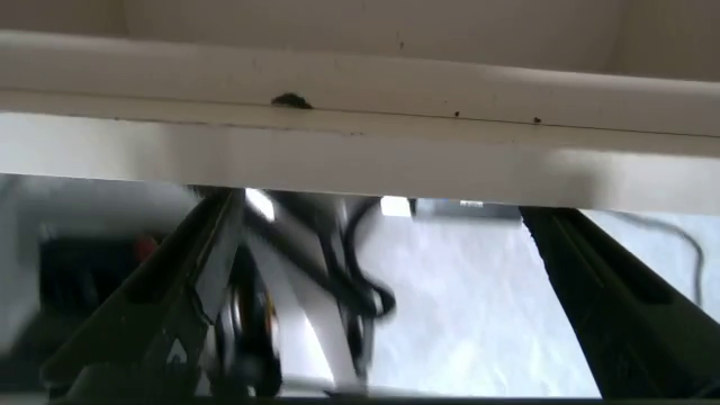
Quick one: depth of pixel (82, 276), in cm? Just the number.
51.0
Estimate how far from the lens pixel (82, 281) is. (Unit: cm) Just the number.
50.8
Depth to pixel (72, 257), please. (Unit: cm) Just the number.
51.2
